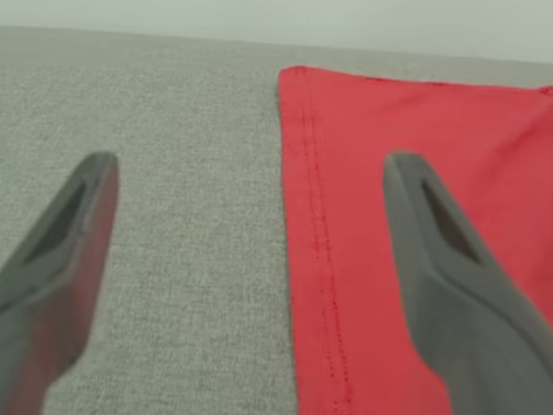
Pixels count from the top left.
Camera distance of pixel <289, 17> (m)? 0.61
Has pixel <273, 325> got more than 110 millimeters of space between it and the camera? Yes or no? Yes
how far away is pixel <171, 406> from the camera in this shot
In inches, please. 9
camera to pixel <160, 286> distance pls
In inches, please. 10
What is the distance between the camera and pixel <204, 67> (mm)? 407
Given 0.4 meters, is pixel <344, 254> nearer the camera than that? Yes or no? Yes
